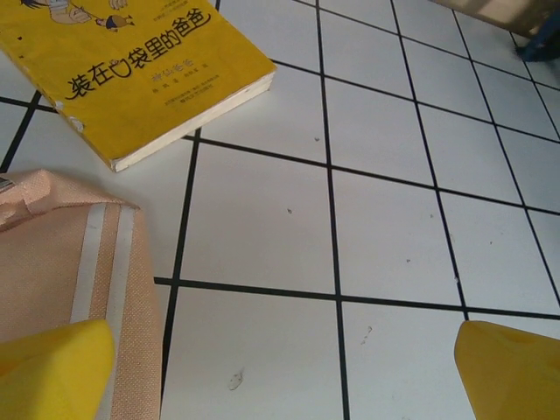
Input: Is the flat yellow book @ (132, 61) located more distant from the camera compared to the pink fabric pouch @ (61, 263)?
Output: Yep
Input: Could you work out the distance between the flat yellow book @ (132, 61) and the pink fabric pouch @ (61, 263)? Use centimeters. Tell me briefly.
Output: The distance from the flat yellow book @ (132, 61) to the pink fabric pouch @ (61, 263) is 14.8 centimeters.
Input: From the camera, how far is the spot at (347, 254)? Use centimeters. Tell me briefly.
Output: The estimated depth of the spot at (347, 254) from the camera is 23.4 centimeters.
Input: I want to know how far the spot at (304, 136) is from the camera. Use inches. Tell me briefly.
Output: The spot at (304, 136) is at a depth of 10.6 inches.
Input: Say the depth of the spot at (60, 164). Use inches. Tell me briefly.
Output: The spot at (60, 164) has a depth from the camera of 7.9 inches.
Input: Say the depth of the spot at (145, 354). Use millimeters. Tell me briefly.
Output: The camera sees the spot at (145, 354) at a depth of 162 millimeters.
